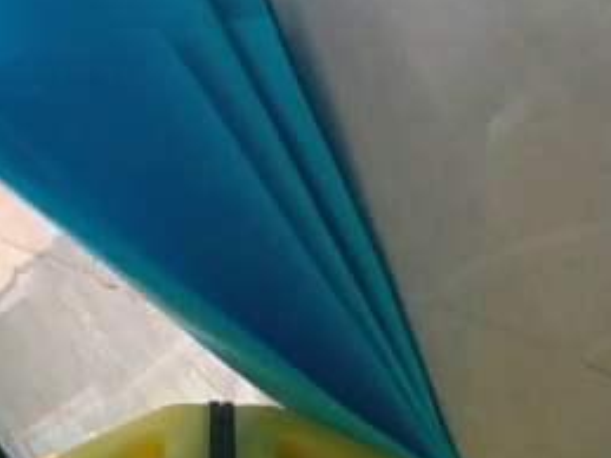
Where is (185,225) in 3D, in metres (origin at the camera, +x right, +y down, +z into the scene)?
(-0.010, 0.000, 0.076)

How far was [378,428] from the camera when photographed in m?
0.08

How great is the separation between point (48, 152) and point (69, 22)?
12 millimetres

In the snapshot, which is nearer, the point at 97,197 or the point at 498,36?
the point at 498,36

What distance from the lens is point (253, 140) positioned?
0.07m

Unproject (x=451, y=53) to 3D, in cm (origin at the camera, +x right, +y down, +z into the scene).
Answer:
(0.8, -1.0, 5.1)

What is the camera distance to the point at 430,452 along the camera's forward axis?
0.250 feet

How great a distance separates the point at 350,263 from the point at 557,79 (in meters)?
0.03

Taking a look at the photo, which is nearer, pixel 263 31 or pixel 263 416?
pixel 263 31

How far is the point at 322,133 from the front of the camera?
0.216ft

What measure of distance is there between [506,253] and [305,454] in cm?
3.3

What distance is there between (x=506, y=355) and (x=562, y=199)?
0.61 inches

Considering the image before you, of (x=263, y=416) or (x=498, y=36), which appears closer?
(x=498, y=36)

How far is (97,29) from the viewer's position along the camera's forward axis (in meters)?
0.07

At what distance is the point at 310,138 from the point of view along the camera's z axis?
65mm

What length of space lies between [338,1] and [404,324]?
0.03 m

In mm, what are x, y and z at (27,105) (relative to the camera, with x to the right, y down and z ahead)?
(-23, -10, 75)

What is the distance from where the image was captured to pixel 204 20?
64mm

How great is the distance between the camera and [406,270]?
0.219 ft

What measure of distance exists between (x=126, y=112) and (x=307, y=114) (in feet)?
0.06

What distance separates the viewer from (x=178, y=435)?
0.275 feet
